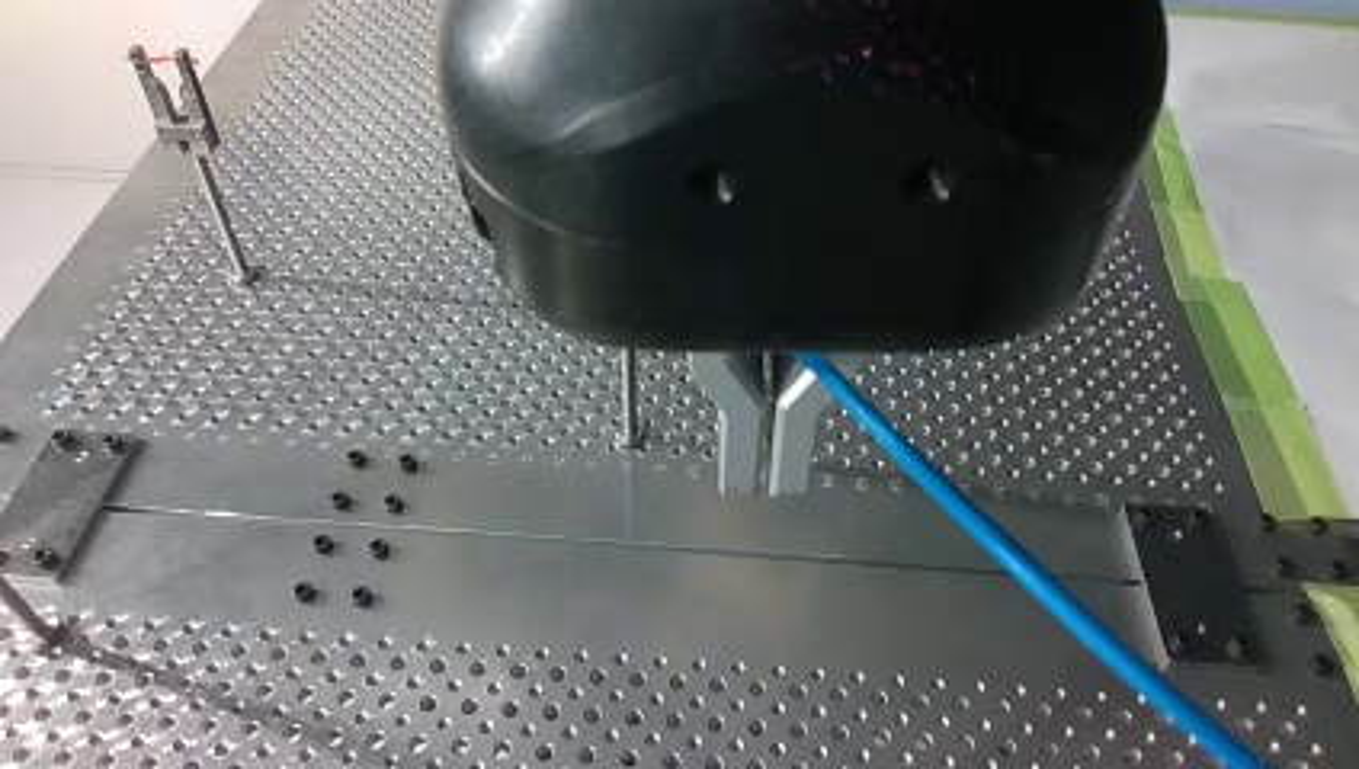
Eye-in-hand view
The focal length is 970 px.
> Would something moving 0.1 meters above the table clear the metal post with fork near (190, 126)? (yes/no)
No.
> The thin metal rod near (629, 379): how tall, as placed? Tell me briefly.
It's 0.057 meters tall.
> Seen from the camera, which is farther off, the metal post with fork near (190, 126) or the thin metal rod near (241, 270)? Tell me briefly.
The thin metal rod is more distant.
